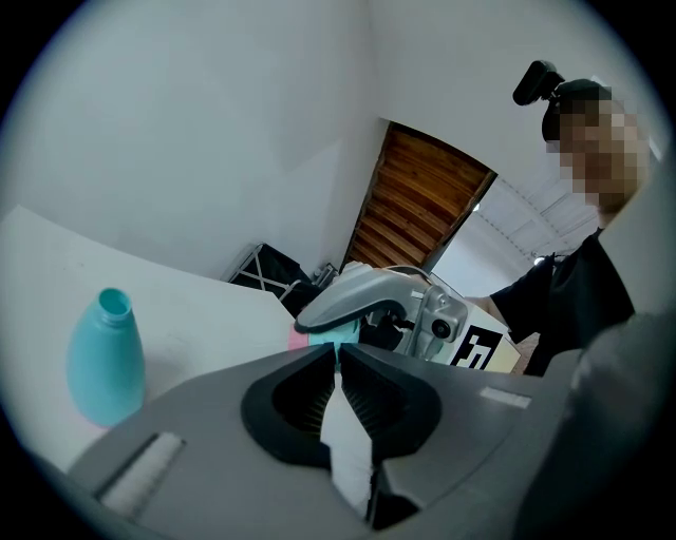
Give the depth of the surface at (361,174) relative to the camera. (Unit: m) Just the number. 1.8
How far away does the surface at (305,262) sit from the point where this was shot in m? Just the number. 2.1
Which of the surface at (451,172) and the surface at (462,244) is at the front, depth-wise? surface at (451,172)
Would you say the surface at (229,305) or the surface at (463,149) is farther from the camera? surface at (463,149)
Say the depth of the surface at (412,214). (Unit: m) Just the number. 1.9
